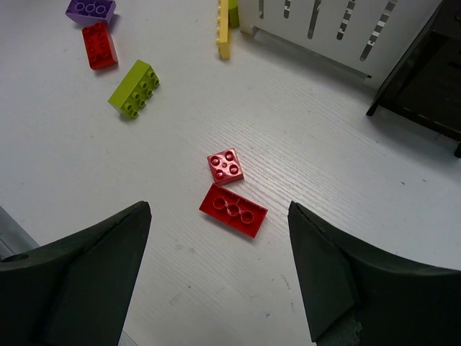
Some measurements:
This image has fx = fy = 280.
Which side is the lime green lego @ x=128, y=97 on compared to the long yellow lego @ x=223, y=41 in the image, right or left?
left
The long yellow lego @ x=223, y=41 doesn't move. Which way, right or left, does the purple block @ x=85, y=12 need to travel in the image to reach it?
right
For moving the purple block @ x=85, y=12 to the lime green lego @ x=128, y=97, state the direction in the image: up or down.
down
